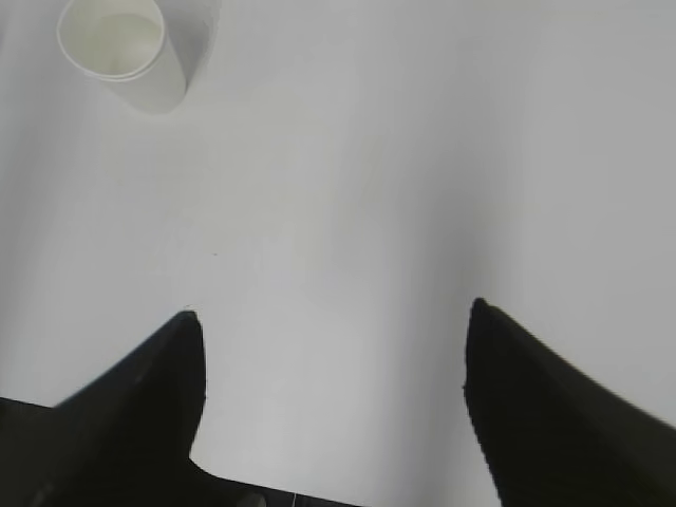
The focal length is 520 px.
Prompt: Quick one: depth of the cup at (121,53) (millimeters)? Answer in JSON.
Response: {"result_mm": 455}

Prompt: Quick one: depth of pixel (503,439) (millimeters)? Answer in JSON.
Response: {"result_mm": 99}

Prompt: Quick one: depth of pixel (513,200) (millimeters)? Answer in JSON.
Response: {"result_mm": 448}

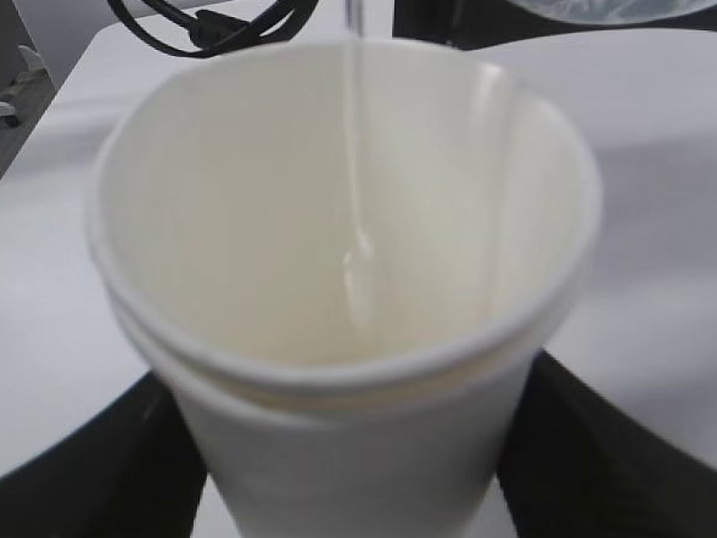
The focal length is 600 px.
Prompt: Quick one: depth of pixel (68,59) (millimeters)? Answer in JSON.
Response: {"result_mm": 605}

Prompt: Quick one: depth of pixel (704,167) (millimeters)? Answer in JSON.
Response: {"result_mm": 304}

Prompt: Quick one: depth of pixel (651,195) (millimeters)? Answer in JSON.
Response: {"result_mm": 296}

